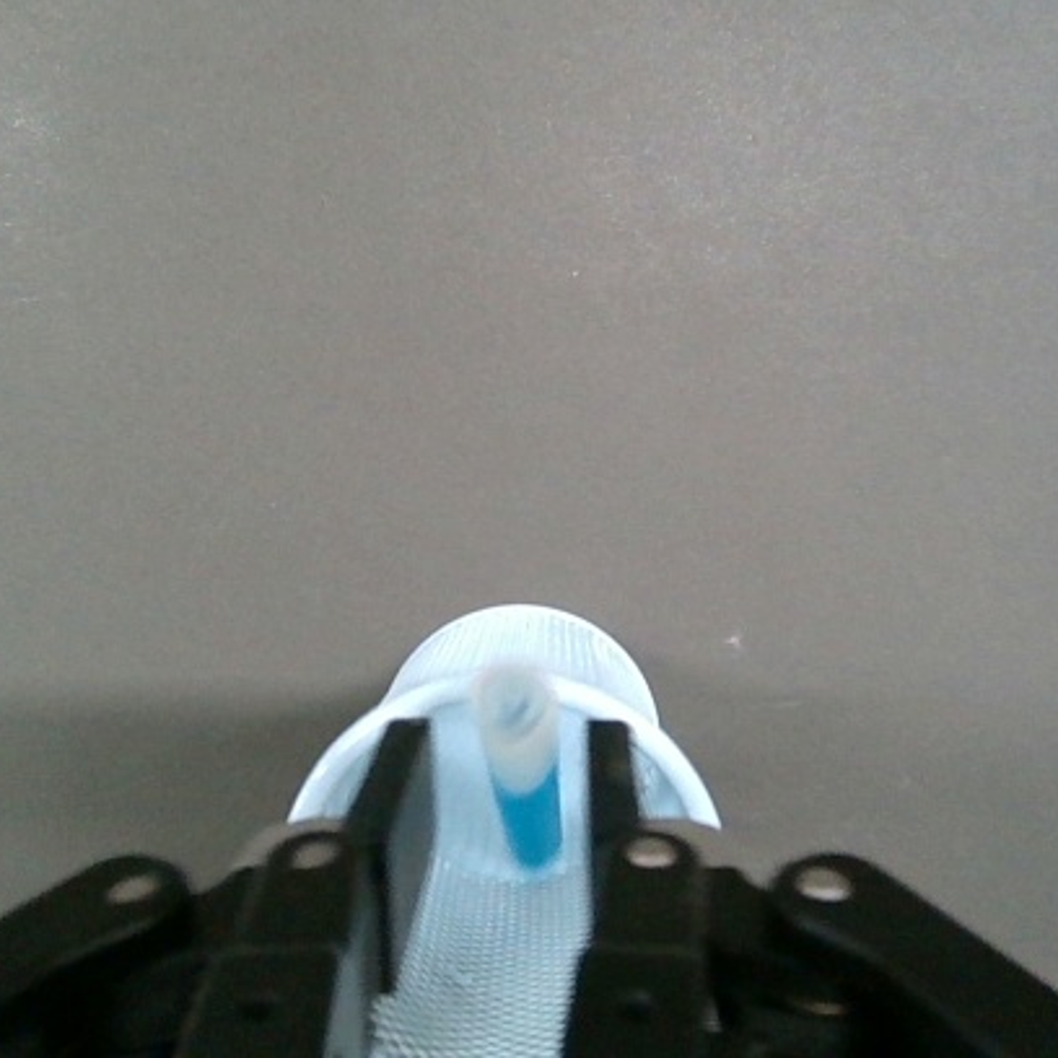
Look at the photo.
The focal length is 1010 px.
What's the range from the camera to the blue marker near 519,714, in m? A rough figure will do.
0.20 m
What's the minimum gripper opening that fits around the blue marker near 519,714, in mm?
14 mm
